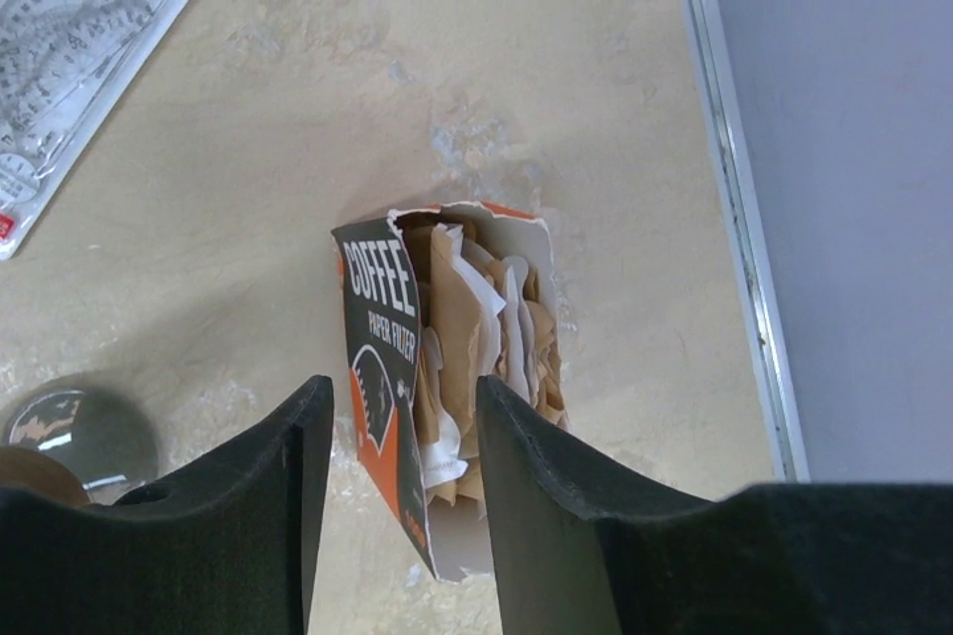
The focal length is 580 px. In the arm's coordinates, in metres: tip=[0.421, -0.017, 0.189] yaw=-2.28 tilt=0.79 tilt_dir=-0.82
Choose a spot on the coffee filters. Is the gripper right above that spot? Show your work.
Coffee filters: pixel (487, 332)
Spot straight below the gripper: (381, 338)
Offset right in the image: about 0.028 m
Offset up in the image: about 0.010 m
Image right, in the arm's axes = (cos(yaw), sin(yaw)) = (cos(-2.28), sin(-2.28)) = (-0.651, -0.759)
Image up, in the arm's axes = (-sin(yaw), cos(yaw)) = (0.759, -0.651)
Move = offset right * image right + offset up * image up = 0.028 * (-0.651, -0.759) + 0.010 * (0.759, -0.651) = (-0.011, -0.028) m
New position = tip + move = (0.421, -0.017) + (-0.011, -0.028) = (0.410, -0.045) m
Length of the move = sqrt((-0.011)^2 + (-0.028)^2) = 0.030 m
Lined up (within 0.02 m)? 0.030 >= 0.02, so no
